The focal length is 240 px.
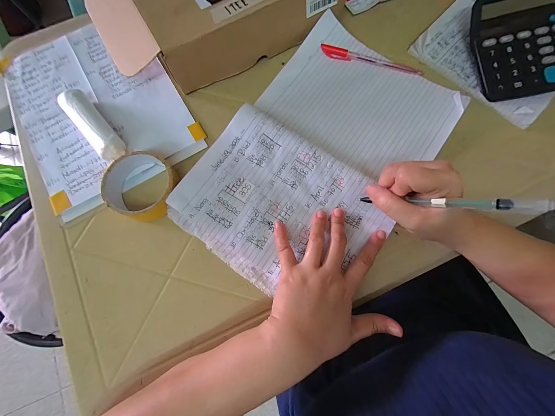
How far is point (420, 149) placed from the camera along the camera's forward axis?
327 millimetres

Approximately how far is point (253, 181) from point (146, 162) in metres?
0.154

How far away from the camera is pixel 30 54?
0.372 m

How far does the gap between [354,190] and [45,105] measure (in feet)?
1.520

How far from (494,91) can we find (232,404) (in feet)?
1.614

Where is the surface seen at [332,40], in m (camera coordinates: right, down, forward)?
(0.083, -0.254, 0.362)

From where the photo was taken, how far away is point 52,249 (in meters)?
0.301

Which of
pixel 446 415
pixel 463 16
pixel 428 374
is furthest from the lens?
pixel 463 16

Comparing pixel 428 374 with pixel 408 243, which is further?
pixel 408 243

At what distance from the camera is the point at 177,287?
297 mm

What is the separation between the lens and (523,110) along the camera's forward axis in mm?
328

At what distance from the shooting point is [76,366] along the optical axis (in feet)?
0.886

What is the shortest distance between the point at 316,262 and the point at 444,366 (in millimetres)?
146

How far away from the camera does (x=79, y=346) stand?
274mm

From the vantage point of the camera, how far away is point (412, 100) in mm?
346

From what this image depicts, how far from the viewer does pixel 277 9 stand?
319 millimetres

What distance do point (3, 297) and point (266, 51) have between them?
81.7cm

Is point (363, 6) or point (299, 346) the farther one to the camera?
point (363, 6)

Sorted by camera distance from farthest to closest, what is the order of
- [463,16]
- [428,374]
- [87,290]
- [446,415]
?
[463,16] > [87,290] > [428,374] > [446,415]

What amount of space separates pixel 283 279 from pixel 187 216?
0.140m

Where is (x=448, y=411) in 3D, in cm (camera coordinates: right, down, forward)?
(13.6, 16.2, 19.0)

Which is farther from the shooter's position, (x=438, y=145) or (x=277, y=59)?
(x=277, y=59)

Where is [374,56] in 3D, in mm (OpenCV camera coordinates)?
(145, -227, 357)
